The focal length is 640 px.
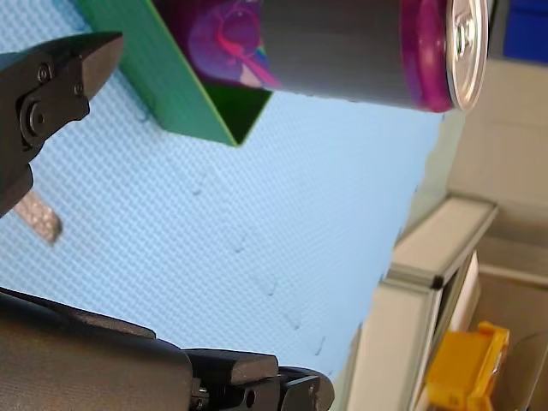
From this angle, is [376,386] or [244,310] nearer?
[244,310]

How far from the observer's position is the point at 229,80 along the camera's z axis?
279mm

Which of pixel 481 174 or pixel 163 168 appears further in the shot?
pixel 481 174

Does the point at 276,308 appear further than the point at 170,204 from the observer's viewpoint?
Yes

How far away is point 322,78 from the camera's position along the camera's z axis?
24.3cm

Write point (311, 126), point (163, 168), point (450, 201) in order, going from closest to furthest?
1. point (163, 168)
2. point (311, 126)
3. point (450, 201)

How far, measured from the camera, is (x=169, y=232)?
1.178ft

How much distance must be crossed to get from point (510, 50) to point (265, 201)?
2.352m

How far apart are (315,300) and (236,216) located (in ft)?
0.543

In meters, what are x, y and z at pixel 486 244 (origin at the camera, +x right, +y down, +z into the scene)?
(0.993, 0.277, 2.393)

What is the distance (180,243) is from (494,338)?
1732mm

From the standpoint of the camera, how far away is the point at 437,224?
2.102 m

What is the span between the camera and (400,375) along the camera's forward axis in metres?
1.754

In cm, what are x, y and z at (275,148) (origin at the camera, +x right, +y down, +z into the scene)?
(1.7, -2.1, 43.3)

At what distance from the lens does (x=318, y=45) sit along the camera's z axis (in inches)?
9.13

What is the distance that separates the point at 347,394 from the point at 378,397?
115 millimetres

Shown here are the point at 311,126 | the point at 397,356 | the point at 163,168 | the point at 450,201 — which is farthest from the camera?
the point at 450,201

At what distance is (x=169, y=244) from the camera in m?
0.361

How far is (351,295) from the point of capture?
1.991 ft

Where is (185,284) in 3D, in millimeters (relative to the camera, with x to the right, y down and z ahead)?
(-41, 67, 381)

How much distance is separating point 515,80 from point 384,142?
2.086 metres

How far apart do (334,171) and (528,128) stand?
2.096 m

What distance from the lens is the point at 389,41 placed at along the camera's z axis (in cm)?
21.4
